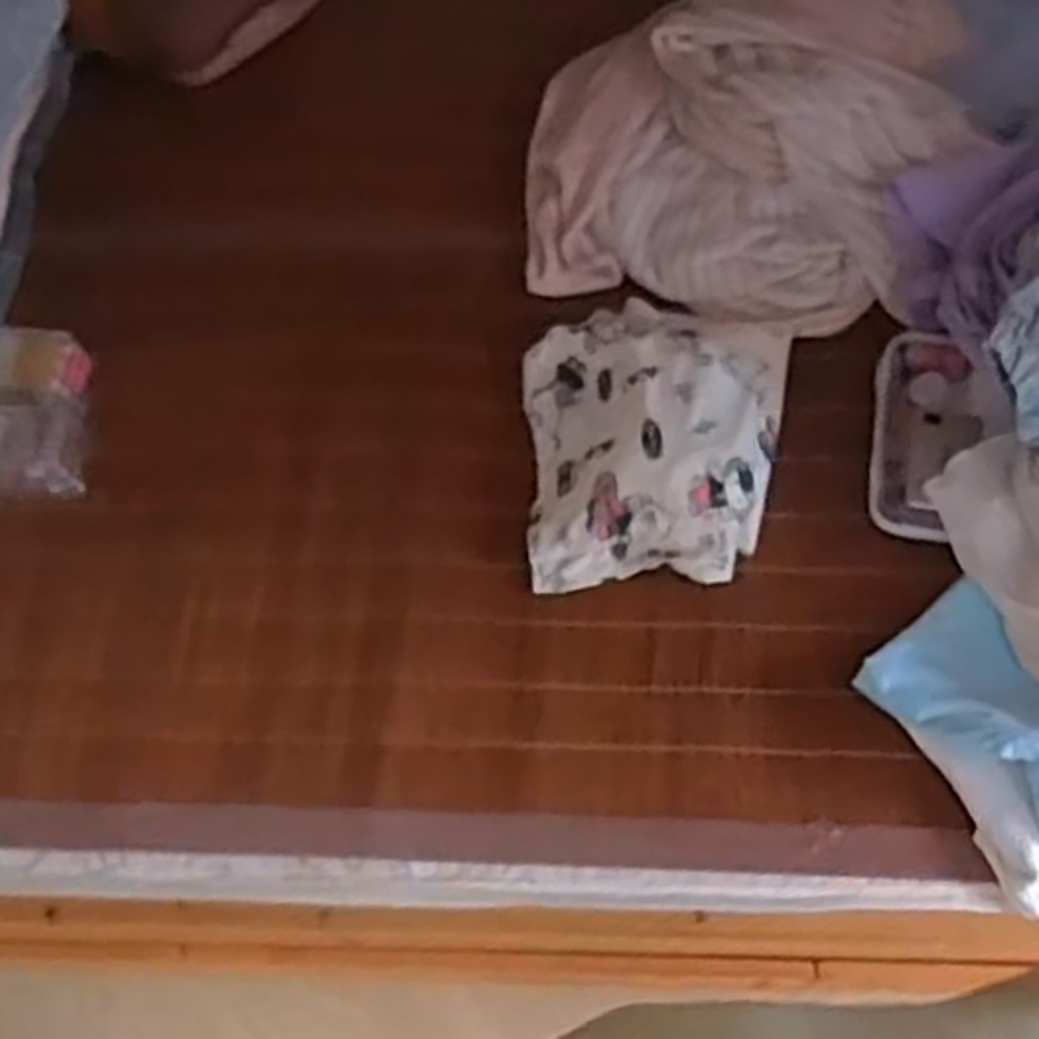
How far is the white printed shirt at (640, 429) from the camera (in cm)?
115.3
